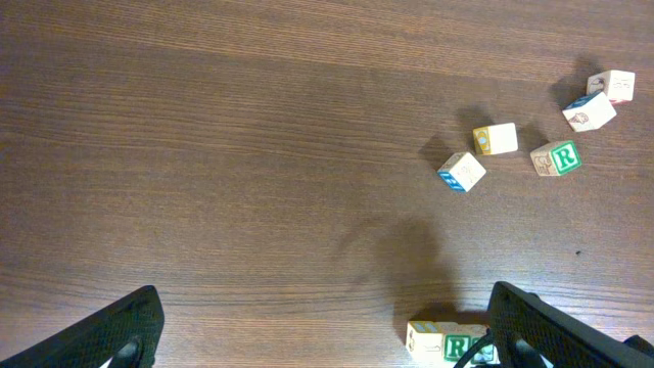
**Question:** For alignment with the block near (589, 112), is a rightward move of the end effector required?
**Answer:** Yes

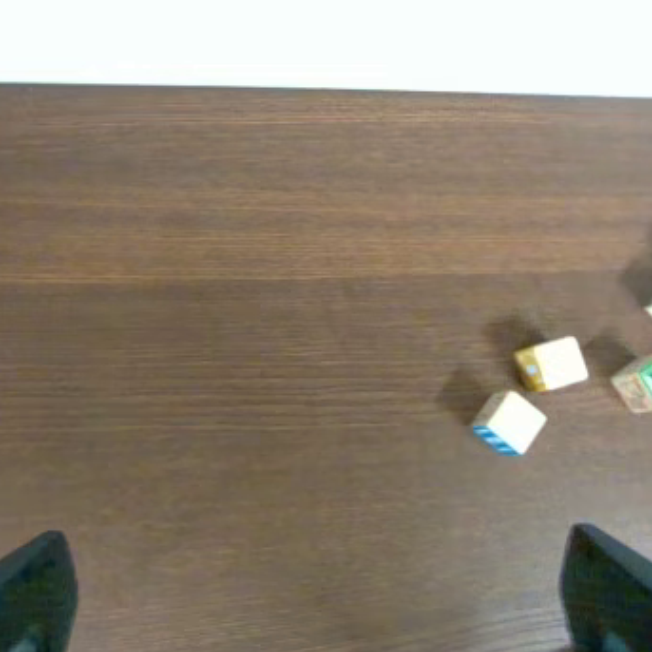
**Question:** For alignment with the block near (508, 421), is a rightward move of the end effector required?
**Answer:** Yes

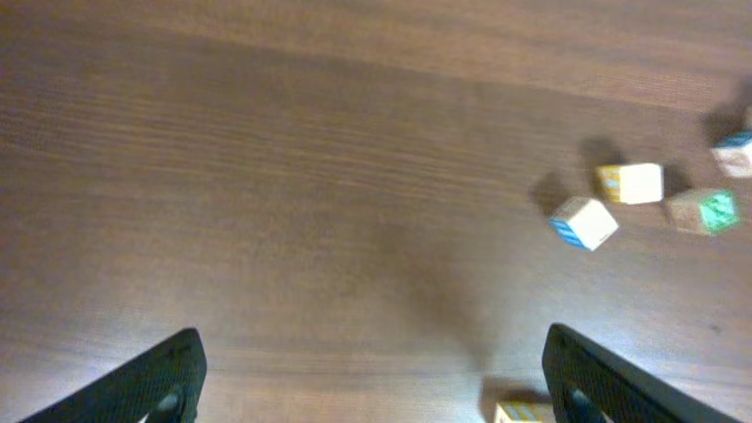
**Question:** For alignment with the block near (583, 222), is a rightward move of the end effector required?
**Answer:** Yes

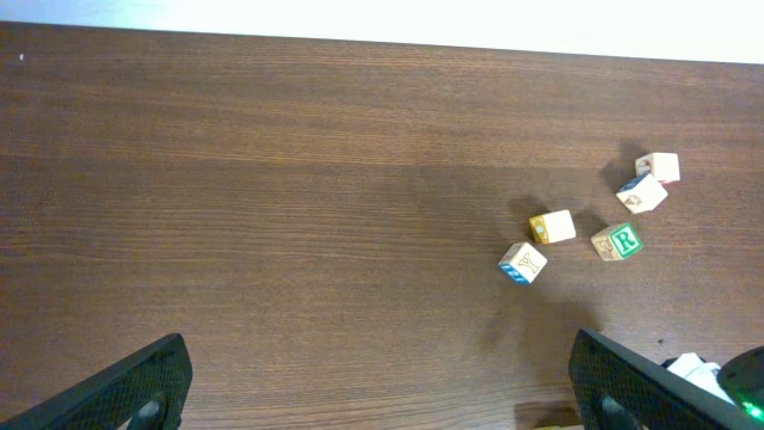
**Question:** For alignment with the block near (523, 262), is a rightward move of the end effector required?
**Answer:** Yes

